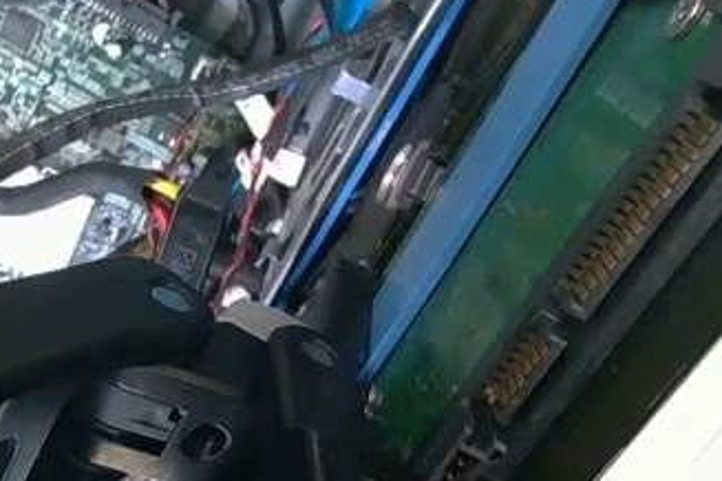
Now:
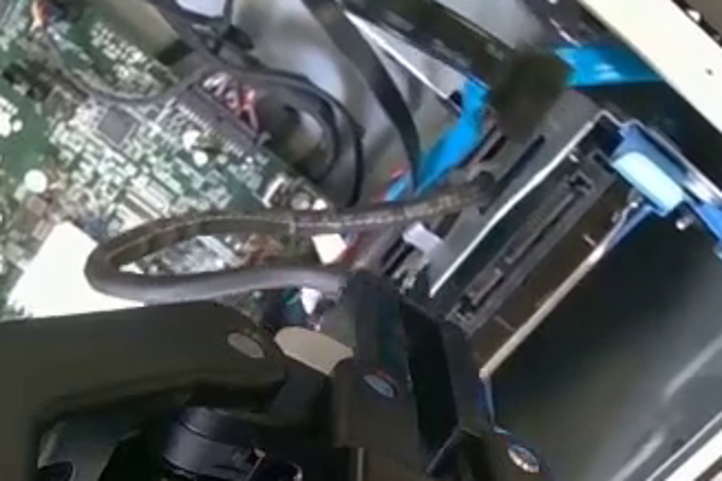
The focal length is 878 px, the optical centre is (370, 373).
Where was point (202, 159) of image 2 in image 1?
[116, 53]
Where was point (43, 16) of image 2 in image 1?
out of view
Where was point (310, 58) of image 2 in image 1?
out of view
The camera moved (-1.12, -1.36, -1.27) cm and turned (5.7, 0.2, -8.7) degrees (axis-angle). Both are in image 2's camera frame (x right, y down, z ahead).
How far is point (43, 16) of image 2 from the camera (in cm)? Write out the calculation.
Match in image 1: out of view, so can't triangulate
Depth by eye ~ 30.7 cm
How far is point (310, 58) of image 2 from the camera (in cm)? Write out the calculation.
Match in image 1: out of view, so can't triangulate
Depth by eye ~ 32.0 cm
